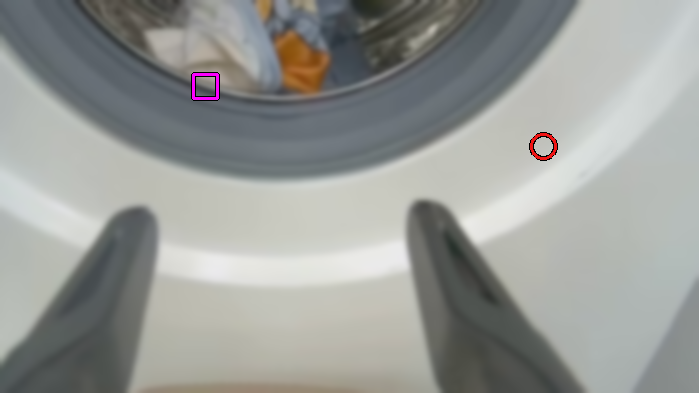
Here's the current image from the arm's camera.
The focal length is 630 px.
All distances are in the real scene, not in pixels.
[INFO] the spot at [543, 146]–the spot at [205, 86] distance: 21.6 centimeters
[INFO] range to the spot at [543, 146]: 37.0 centimeters
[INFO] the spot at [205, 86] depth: 40.9 centimeters
